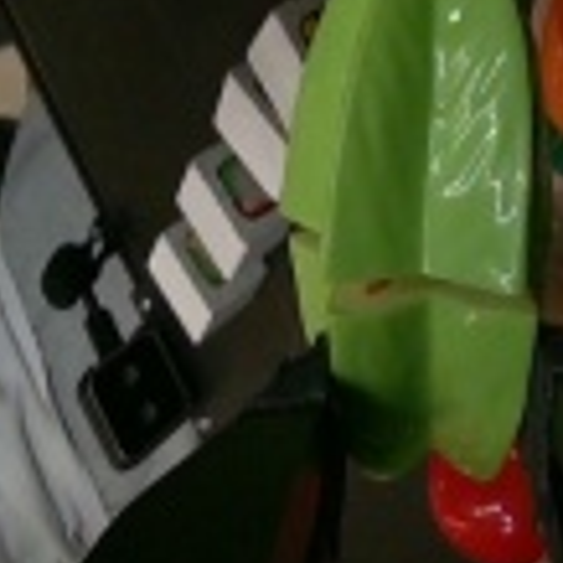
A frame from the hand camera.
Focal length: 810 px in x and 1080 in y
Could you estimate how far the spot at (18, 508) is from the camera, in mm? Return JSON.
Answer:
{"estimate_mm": 674}
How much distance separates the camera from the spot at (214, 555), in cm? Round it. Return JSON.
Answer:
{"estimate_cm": 8}
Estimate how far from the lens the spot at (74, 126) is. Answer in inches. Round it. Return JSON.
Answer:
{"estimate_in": 17}
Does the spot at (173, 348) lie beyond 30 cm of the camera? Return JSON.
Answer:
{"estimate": true}
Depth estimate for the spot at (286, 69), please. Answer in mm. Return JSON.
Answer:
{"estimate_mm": 264}
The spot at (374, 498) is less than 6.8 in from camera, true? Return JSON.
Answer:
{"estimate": false}
